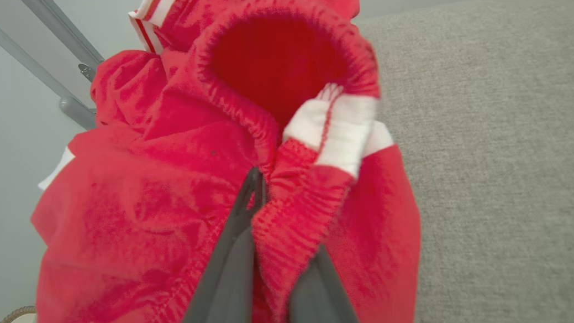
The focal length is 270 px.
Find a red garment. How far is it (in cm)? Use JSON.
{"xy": [200, 120], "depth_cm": 13.6}
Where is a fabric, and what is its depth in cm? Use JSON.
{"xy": [495, 62], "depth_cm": 16.1}
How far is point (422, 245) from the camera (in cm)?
11.8
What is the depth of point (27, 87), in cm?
52.0
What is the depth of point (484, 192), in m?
0.122
